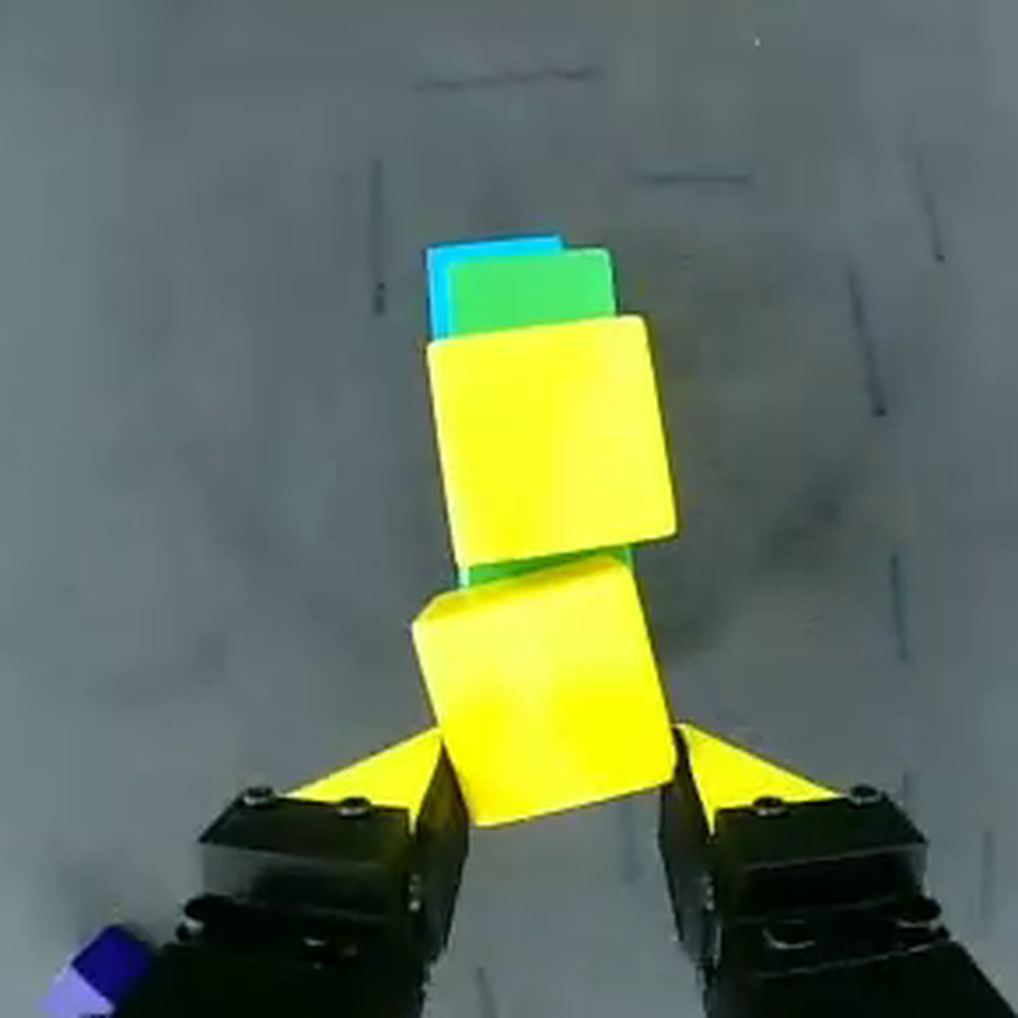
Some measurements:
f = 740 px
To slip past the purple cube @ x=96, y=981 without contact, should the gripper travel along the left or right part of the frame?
right
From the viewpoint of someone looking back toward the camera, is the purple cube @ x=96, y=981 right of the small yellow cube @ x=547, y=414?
yes
